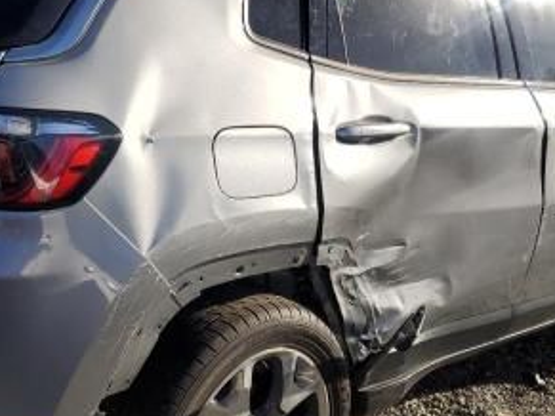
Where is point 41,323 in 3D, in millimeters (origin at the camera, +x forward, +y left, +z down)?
(2181, 537, 262)

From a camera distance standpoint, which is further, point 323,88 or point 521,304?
point 521,304

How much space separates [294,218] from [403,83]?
2.21 ft

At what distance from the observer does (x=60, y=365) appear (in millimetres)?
2232

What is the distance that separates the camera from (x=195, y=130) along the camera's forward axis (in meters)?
2.39

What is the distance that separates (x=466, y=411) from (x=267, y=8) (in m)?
1.99

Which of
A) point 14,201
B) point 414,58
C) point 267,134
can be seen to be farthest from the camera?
point 414,58

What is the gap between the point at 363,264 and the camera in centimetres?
289

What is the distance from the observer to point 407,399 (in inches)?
155

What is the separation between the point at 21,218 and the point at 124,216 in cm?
24

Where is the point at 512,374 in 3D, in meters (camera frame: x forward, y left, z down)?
(4.32, -1.03, 0.74)

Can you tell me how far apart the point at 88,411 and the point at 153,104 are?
2.50ft

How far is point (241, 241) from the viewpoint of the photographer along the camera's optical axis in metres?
2.49

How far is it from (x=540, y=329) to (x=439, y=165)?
1126 mm

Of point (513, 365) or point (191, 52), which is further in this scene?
point (513, 365)

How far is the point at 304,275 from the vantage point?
9.29ft

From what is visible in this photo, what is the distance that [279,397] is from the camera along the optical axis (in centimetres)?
275

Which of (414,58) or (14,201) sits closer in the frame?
(14,201)

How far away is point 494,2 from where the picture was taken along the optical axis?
3506mm

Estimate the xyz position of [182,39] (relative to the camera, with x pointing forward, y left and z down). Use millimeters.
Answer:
(2446, 241, -426)

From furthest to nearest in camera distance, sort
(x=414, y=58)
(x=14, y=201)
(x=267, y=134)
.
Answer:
(x=414, y=58)
(x=267, y=134)
(x=14, y=201)

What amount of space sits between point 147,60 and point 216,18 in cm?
28

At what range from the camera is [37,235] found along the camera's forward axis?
2.16 metres
